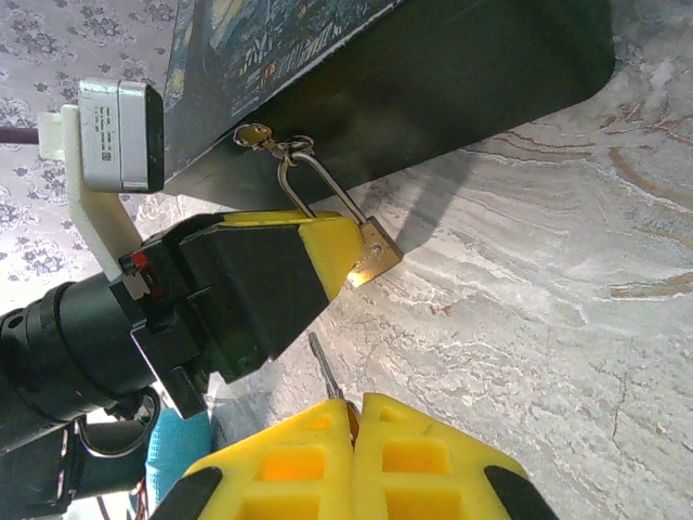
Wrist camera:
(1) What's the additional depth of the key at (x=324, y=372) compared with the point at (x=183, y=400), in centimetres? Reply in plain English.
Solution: 8.2 cm behind.
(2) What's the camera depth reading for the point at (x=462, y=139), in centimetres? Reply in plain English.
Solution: Roughly 18.8 cm from the viewpoint.
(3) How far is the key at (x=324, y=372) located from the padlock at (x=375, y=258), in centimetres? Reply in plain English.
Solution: Approximately 7.7 cm.
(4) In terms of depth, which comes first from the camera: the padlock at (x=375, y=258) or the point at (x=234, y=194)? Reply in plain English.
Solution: The padlock at (x=375, y=258), I think.
